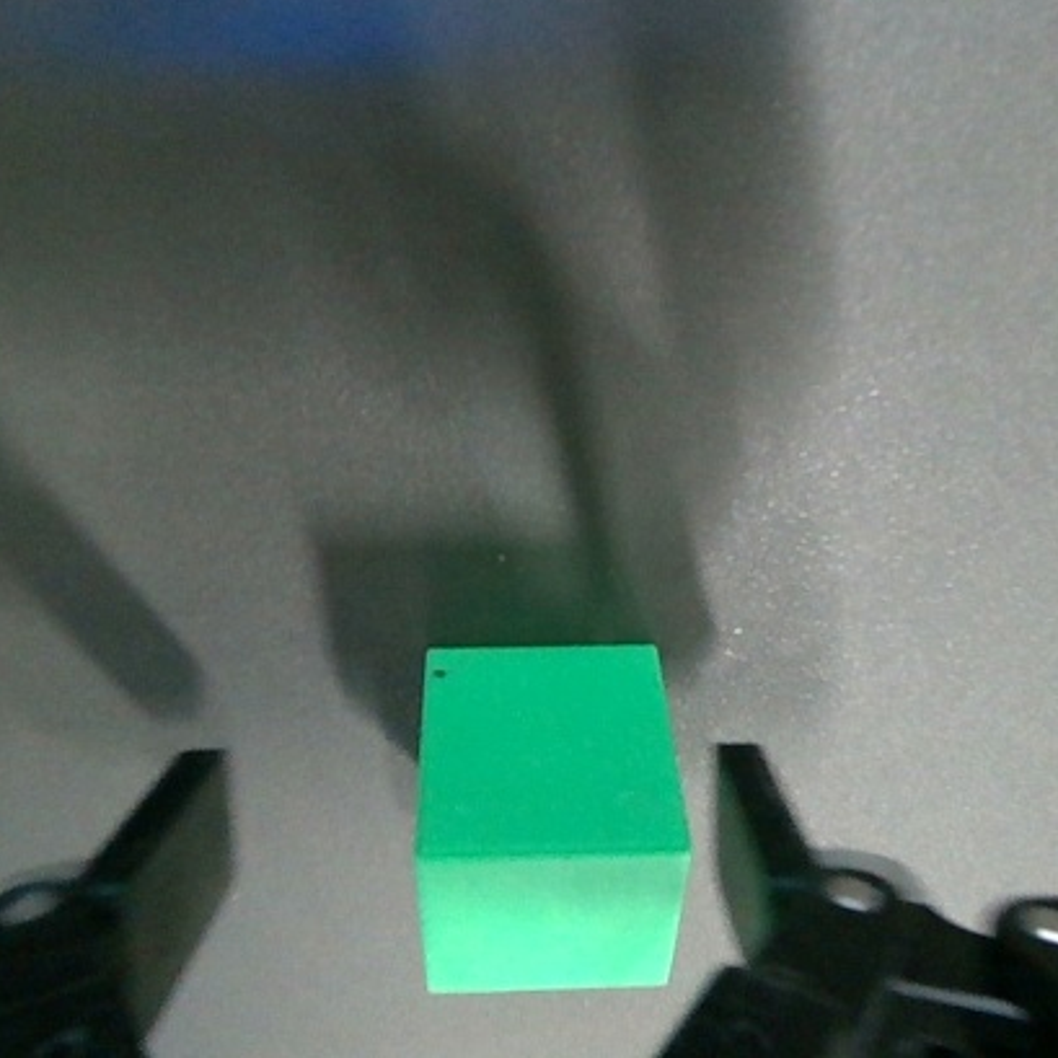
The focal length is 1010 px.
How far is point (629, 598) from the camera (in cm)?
14.2
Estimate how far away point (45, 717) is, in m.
0.149
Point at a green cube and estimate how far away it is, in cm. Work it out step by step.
Position in the image: (552, 816)
Edges: (547, 644), (557, 988)
Size in pixels = √((557 − 547)² + (988 − 644)²) = 344 px
Real size ≈ 4.7 cm
Distance from the camera = focal length × real size / size in pixels = 1010 × 4.7 / 344 = 13.8 cm
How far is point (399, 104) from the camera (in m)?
0.102
